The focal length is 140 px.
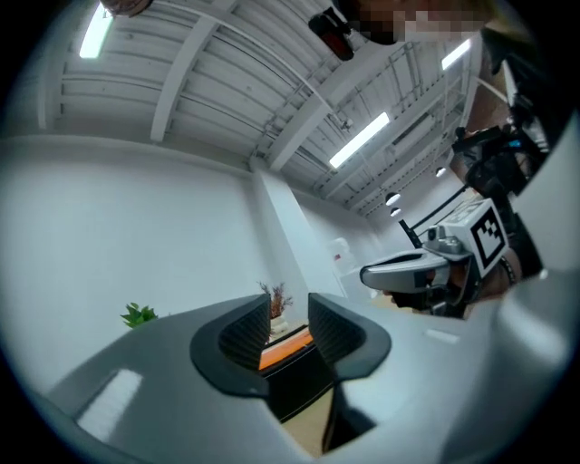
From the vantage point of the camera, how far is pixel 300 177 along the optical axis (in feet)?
9.275

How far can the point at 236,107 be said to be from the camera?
1294 mm

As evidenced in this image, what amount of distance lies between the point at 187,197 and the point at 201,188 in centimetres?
21.0

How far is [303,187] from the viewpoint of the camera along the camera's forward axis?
112.00 inches

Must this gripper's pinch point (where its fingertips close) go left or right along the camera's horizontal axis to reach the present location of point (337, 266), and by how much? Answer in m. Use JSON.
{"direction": "right", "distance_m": 0.608}

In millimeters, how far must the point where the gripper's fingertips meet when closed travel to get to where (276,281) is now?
1287

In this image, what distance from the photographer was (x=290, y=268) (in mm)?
1278

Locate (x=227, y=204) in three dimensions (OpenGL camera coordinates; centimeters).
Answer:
(-68.0, 28.6, -142.0)

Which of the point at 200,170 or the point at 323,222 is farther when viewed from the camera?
the point at 323,222

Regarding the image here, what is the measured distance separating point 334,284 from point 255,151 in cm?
214.4

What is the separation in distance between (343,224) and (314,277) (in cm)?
249.9

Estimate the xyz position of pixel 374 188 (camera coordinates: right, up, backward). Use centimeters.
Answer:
(275.1, 136.8, -391.3)

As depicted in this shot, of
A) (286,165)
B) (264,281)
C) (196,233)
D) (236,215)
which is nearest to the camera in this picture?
(196,233)

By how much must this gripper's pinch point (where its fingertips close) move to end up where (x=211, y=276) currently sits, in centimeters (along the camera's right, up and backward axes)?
(-62.3, -31.5, -85.4)

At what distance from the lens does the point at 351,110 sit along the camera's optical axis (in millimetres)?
1762

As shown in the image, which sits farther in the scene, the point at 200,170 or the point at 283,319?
the point at 200,170

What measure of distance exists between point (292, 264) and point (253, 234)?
1.730 ft

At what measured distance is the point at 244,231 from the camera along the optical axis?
1.379 m

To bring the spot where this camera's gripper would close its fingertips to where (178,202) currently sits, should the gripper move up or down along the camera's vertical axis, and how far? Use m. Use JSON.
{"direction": "up", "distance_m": 0.309}

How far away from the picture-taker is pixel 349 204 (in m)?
4.497

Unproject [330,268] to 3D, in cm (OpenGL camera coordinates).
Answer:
(46.6, -44.2, -150.2)

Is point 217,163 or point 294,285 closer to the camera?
point 294,285

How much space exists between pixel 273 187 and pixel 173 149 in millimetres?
1283

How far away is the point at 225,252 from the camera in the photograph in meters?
1.138

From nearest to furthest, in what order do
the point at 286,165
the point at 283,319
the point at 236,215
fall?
the point at 283,319 → the point at 236,215 → the point at 286,165

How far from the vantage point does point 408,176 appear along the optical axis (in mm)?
4060

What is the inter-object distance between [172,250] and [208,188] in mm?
798
